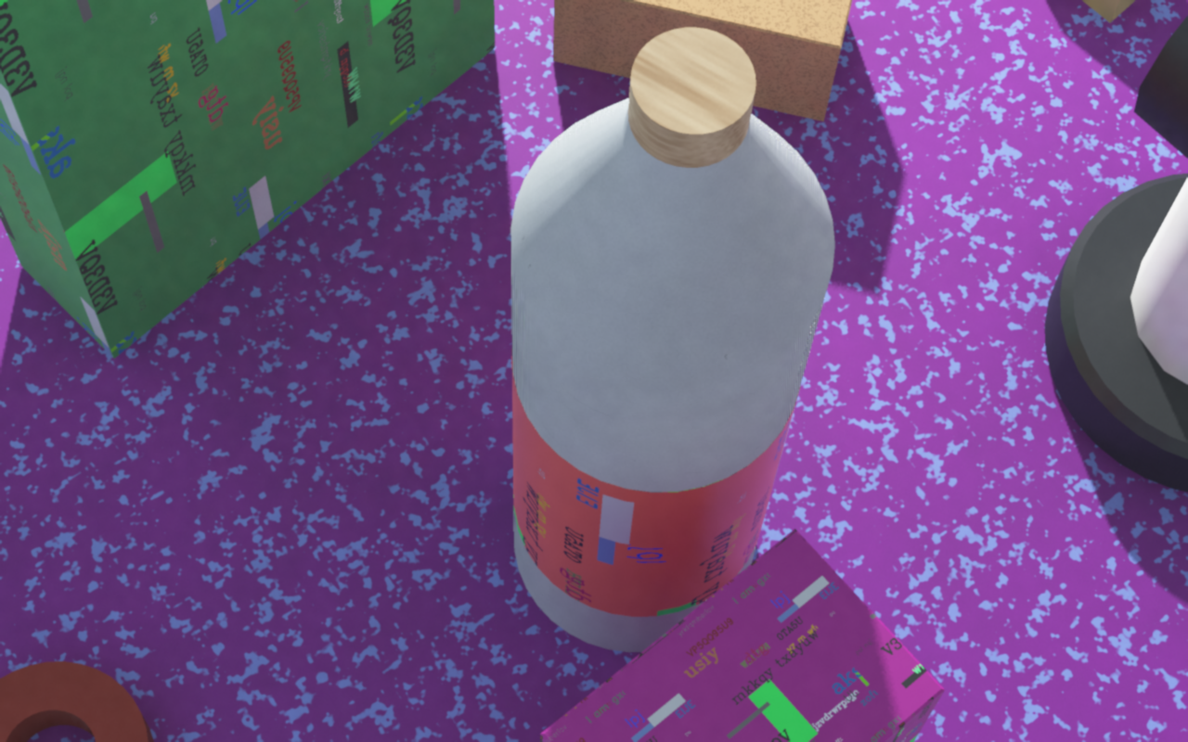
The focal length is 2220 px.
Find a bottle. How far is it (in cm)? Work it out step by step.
Pixel: (658, 341)
Edges: (512, 339), (812, 339)
Span in pixels = 812 - 512 = 300 px
Real span ~ 8.5 cm
Depth = focal length * real span / span in pixels = 2220 * 8.5 / 300 = 62.9 cm
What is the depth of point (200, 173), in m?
0.79
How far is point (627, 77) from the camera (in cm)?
89.4
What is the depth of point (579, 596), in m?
0.76
